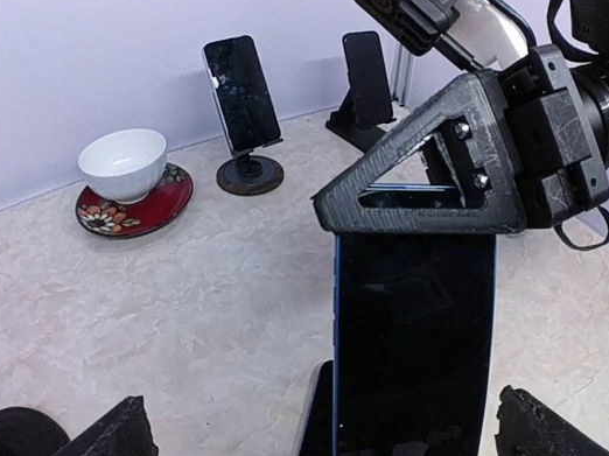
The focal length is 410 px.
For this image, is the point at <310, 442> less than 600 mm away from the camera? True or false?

True

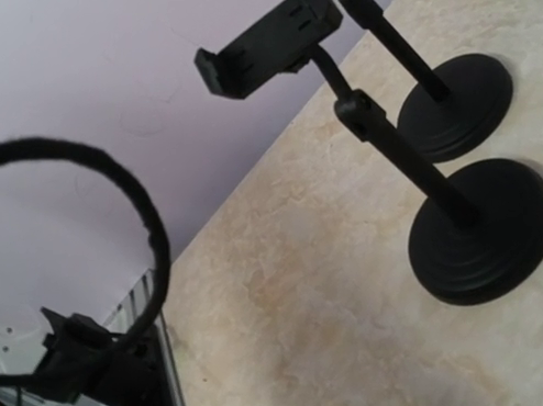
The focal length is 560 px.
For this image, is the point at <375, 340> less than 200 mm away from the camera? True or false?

False

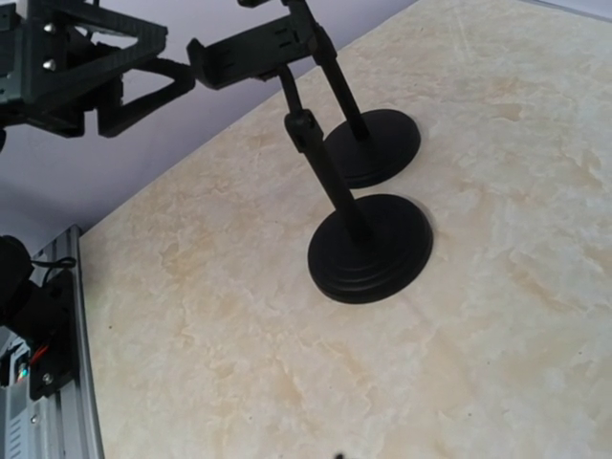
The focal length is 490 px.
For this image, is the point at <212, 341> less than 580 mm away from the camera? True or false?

True

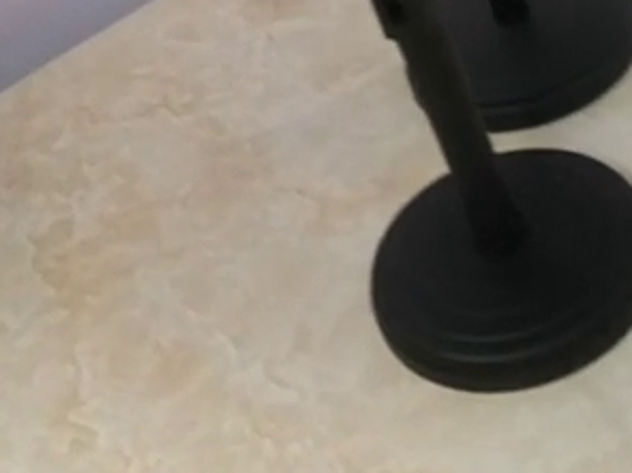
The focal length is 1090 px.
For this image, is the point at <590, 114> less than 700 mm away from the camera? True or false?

True

